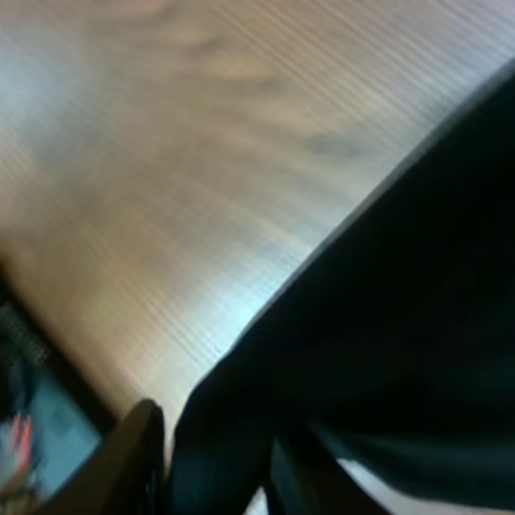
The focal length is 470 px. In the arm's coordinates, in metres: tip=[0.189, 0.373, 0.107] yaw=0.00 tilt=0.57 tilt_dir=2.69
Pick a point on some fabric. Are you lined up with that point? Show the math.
Fabric: pixel (461, 341)
Spot straight below the gripper: (350, 295)
Gap right in the picture ≈ 0.042 m
Gap up in the picture ≈ -0.013 m
Picture right, in the arm's axes = (cos(yaw), sin(yaw)) = (cos(0.00), sin(0.00)) = (1.000, 0.000)
Picture up, in the arm's axes = (-sin(yaw), cos(yaw)) = (0.000, 1.000)
Move = gap right × picture right + gap up × picture up = 0.042 × (1.000, 0.000) + (-0.013) × (0.000, 1.000) = (0.042, -0.013) m
New position = tip + move = (0.189, 0.373) + (0.042, -0.013) = (0.231, 0.360) m
Length of the move = √(0.042² + (-0.013)²) = 0.044 m
Lined up (within 0.02 m)? 0.044 ≥ 0.02, so no
